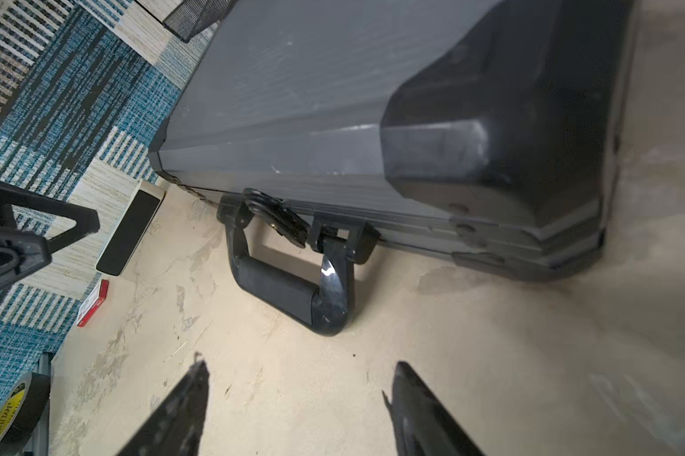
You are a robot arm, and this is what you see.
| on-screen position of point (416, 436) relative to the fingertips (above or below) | Below. |
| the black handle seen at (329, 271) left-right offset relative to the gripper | Right by 1.5 centimeters. |
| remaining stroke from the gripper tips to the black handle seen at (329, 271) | 7.9 centimeters. |
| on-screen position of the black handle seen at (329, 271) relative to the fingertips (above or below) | Above. |
